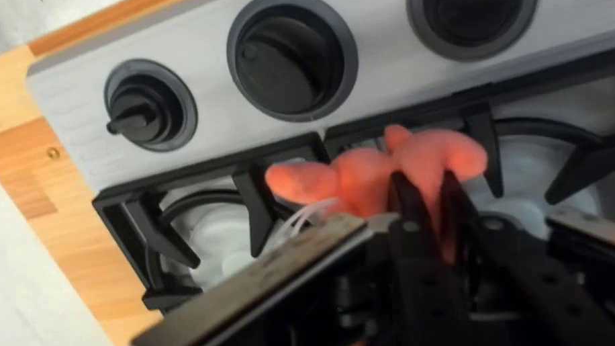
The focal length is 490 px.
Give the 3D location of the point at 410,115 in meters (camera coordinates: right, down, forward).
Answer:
(0.044, -0.024, 0.204)

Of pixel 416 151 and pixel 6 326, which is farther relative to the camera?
pixel 6 326

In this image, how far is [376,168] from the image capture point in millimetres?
162

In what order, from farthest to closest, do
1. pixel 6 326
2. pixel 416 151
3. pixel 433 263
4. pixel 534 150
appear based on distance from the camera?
pixel 6 326, pixel 534 150, pixel 416 151, pixel 433 263

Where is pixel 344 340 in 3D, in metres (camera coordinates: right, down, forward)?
(0.009, 0.041, 0.121)

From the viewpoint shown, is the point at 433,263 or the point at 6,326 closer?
the point at 433,263

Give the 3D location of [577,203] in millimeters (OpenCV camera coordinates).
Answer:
(114, 13, 201)

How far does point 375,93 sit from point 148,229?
143 millimetres

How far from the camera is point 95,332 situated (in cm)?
138.4

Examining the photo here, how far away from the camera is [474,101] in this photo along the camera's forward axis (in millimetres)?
193

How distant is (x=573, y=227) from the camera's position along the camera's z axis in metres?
0.118

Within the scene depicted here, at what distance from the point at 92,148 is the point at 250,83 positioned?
0.116m

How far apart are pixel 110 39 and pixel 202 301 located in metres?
0.181

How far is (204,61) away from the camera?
0.229 m

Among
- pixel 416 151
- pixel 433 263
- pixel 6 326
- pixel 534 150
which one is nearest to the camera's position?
pixel 433 263

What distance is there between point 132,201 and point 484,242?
197 millimetres

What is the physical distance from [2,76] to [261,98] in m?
0.172

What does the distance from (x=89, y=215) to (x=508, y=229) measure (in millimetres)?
274

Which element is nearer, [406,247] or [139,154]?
[406,247]

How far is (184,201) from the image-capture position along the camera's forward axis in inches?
10.27

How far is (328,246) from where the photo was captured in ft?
0.383

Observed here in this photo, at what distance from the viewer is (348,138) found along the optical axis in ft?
0.710

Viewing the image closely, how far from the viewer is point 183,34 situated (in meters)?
0.227
